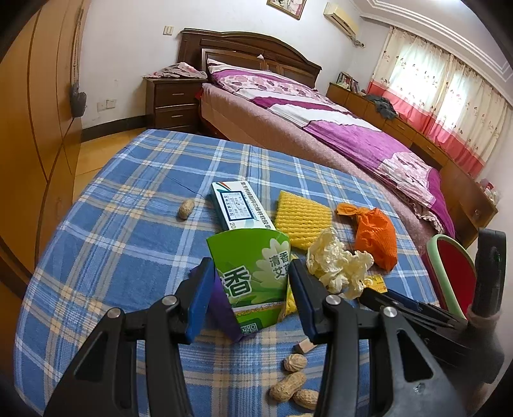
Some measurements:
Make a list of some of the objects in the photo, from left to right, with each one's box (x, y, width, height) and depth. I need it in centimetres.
- bed: [14, 130, 422, 287], 18.3 cm
- brown wooden nightstand: [146, 78, 60, 55], 129.0 cm
- peanut: [178, 199, 17, 21], 21.0 cm
- bed: [179, 29, 258, 222], 115.1 cm
- yellow sponge: [274, 191, 58, 59], 23.3 cm
- yellow sponge: [278, 253, 20, 69], 15.5 cm
- peanut: [283, 354, 24, 18], 11.9 cm
- small wooden block: [294, 338, 23, 16], 13.2 cm
- crumpled white paper: [306, 227, 68, 73], 17.3 cm
- orange cloth: [336, 203, 62, 69], 21.1 cm

